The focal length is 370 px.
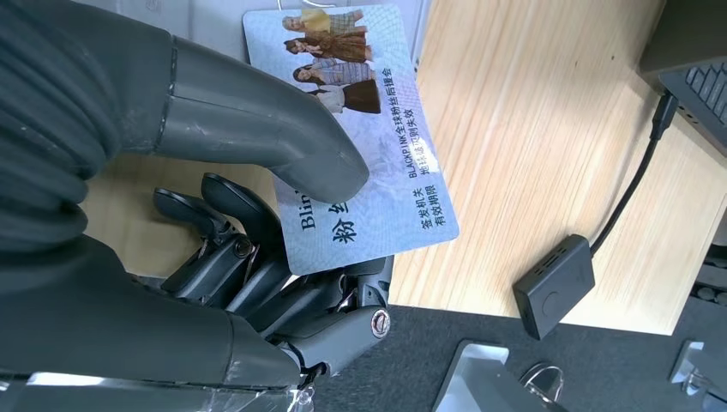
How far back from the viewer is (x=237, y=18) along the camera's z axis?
0.548 ft

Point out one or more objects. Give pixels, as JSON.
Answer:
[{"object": "ID card", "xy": [376, 163]}]
